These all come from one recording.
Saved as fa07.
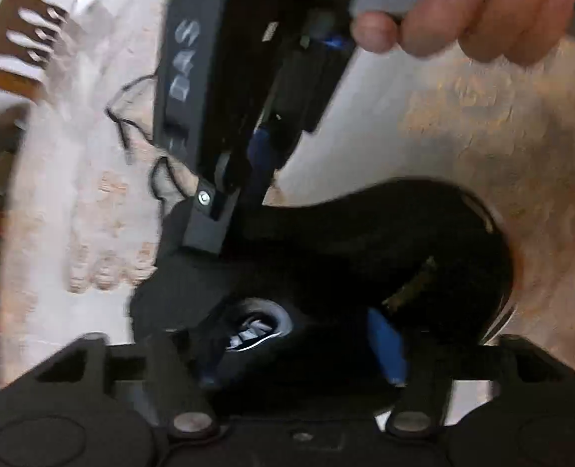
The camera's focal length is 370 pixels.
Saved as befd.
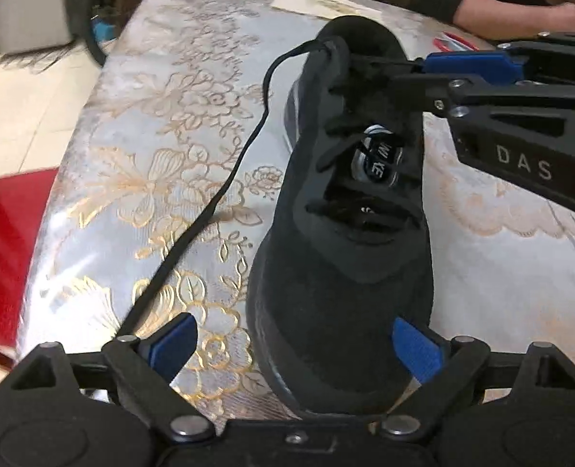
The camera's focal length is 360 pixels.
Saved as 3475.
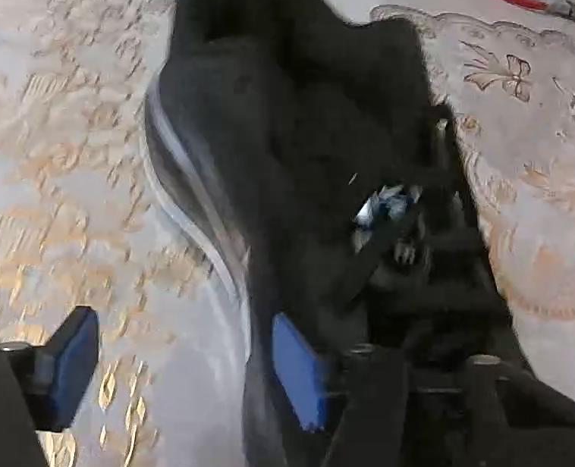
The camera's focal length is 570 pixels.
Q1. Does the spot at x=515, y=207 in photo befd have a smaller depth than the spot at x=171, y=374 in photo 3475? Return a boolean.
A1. False

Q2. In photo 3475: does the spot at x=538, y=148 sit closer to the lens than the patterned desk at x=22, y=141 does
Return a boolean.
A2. False

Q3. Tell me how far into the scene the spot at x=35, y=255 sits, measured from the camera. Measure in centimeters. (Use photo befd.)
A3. 19.6

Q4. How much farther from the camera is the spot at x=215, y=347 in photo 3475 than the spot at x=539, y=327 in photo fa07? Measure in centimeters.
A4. 6.4

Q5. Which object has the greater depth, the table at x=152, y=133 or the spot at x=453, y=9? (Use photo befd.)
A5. spot at x=453, y=9

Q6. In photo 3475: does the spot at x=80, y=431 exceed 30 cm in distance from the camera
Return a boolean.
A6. False

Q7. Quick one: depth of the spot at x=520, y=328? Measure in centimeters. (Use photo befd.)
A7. 23.7

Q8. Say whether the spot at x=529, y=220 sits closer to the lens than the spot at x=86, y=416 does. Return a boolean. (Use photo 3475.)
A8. False

